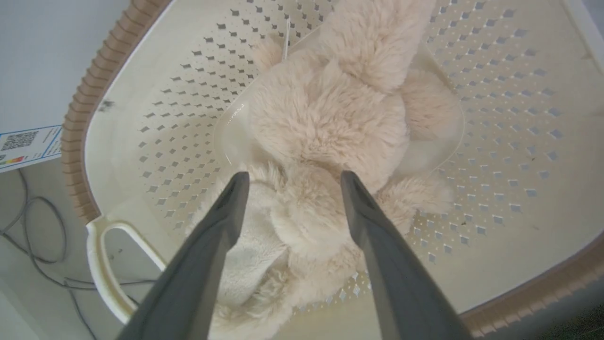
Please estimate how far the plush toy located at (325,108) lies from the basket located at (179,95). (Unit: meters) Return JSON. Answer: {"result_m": 0.123}
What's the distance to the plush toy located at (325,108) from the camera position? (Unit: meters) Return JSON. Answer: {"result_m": 0.140}
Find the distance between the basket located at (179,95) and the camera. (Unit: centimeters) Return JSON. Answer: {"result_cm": 18.5}
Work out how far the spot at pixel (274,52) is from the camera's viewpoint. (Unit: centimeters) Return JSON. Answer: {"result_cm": 20.5}
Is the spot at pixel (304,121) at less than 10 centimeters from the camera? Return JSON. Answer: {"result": false}
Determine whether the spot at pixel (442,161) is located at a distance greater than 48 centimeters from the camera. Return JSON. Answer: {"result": false}
